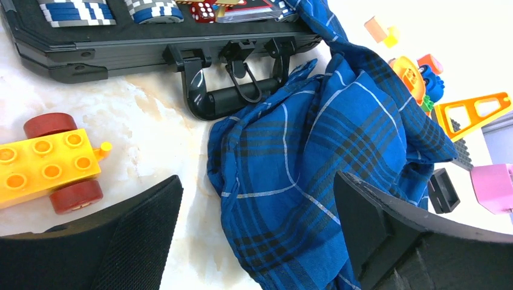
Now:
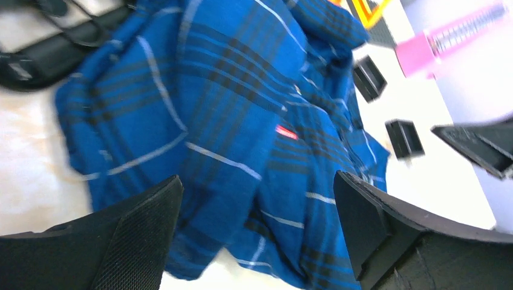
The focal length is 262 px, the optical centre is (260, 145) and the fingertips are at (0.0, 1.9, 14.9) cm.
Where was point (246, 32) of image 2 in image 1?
[369, 126]
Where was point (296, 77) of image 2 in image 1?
[398, 171]
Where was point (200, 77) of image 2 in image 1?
[328, 148]
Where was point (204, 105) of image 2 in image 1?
[328, 170]
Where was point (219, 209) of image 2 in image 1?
[323, 256]
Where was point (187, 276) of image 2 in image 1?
out of view
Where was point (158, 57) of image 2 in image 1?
[291, 122]
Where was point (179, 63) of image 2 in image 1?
[313, 133]
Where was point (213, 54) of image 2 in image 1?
[343, 135]
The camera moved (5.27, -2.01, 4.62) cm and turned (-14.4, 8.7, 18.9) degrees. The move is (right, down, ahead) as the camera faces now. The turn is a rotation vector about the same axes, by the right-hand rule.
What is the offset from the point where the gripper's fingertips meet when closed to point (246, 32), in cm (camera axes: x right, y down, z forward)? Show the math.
Same point in image 1: (369, 126)
Lens distortion: small
Without the rotation = (369, 126) rotated by (14.4, -8.7, -18.9) degrees = (308, 31)
Parallax in x = 308 - 246 = 62 px
Pixels from centre = 308 - 260 = 48 px
Depth = (focal length * move right - pixels from centre * move ahead) / parallax = (262 * 5.27 - 48 * 4.62) / 62 = (1380.74 - 221.76) / 62 = 1158.98 / 62 = 18.7 cm
Right of the camera = (x - centre x) * depth / focal length = (246 - 260) * 18.7 / 262 = -1.0 cm
Down from the camera = (y - centre y) * depth / focal length = (32 - 145) * 18.7 / 262 = -8.1 cm
From the fingertips = (right, down, depth) - fingertips = (-1.0, -8.1, 18.7) - (0.0, 1.9, 14.9) = (-1.0, -10.0, 3.8) cm
Would closing now pinch that exact spot? no
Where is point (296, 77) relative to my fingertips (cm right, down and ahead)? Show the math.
Same point in image 1: (398, 171)
Lens distortion: small
Without the rotation = (398, 171) rotated by (14.4, -8.7, -18.9) degrees = (344, 68)
Parallax in x = 344 - 296 = 48 px
Pixels from centre = 344 - 260 = 84 px
Depth = (focal length * move right - pixels from centre * move ahead) / parallax = (262 * 5.27 - 84 * 4.62) / 48 = (1380.74 - 388.08) / 48 = 992.66 / 48 = 20.7 cm
Right of the camera = (x - centre x) * depth / focal length = (296 - 260) * 20.7 / 262 = 2.8 cm
Down from the camera = (y - centre y) * depth / focal length = (77 - 145) * 20.7 / 262 = -5.4 cm
From the fingertips = (right, down, depth) - fingertips = (2.8, -5.4, 20.7) - (0.0, 1.9, 14.9) = (2.8, -7.3, 5.8) cm
Would closing now pinch that exact spot? no
